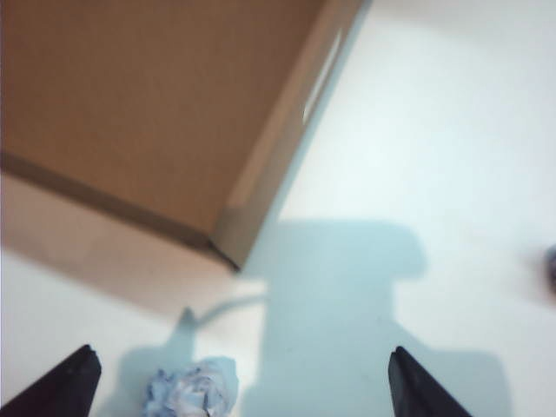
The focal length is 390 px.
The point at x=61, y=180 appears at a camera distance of 7.5 in.
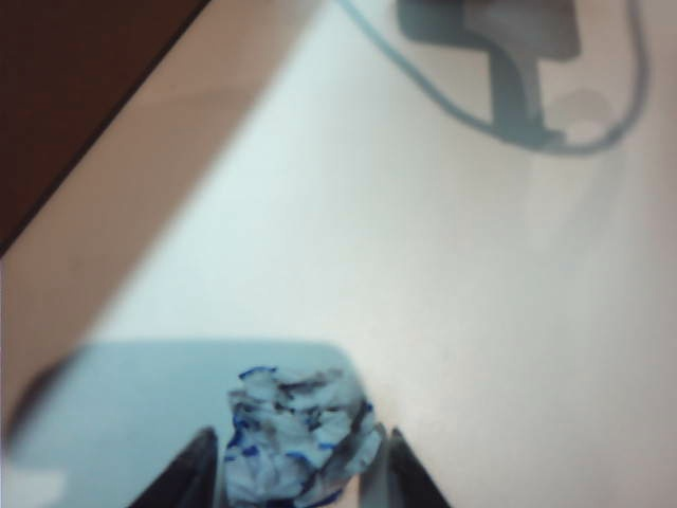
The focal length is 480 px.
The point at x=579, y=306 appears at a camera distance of 5.1 in.
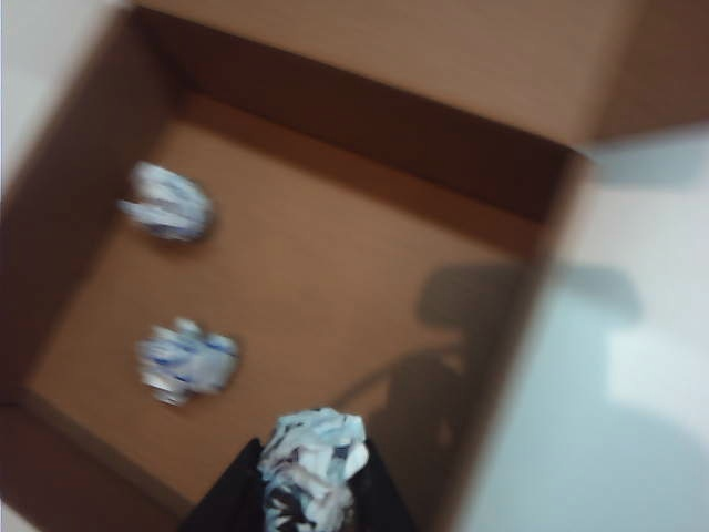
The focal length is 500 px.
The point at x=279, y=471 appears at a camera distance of 3.5 in.
